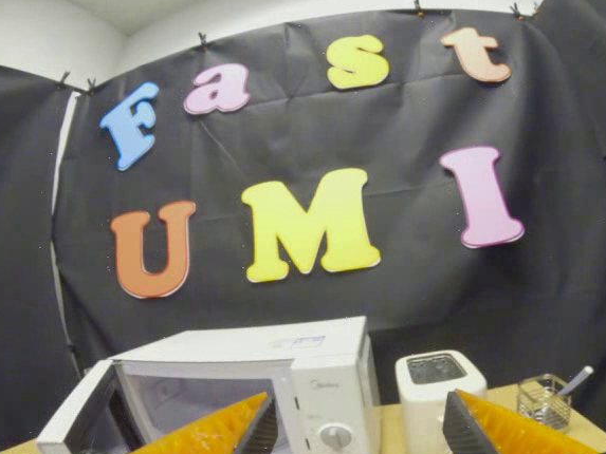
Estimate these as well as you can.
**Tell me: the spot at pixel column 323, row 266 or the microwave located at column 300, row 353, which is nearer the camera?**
The microwave located at column 300, row 353

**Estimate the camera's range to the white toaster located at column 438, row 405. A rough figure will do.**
362 mm

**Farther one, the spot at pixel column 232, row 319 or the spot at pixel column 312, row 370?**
The spot at pixel column 232, row 319

